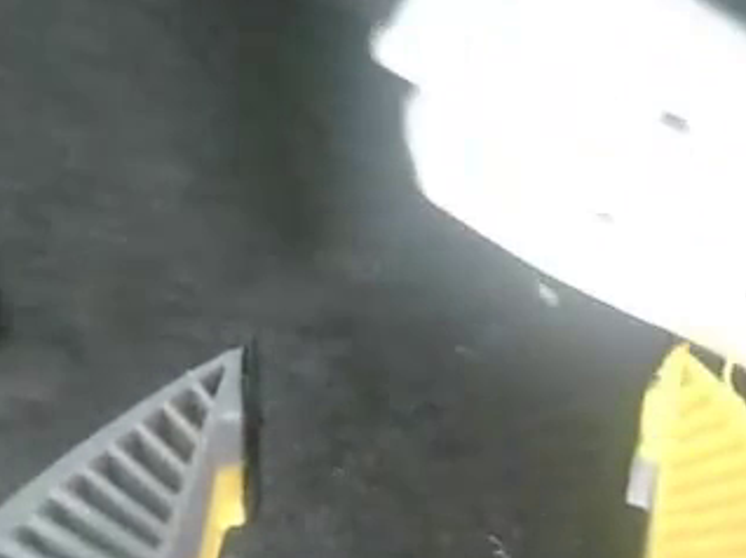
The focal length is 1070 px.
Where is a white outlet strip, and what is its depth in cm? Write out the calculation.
Pixel: (641, 146)
Opposite edges: (557, 277), (720, 11)
Size in pixels = sqrt((720 - 557)**2 + (277 - 11)**2) = 312 px
Physical size ~ 3.5 cm
Depth = focal length * physical size / size in pixels = 1070 * 3.5 / 312 = 12.0 cm
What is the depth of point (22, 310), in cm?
13.6
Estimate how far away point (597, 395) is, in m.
0.146
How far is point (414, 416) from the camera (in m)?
0.147
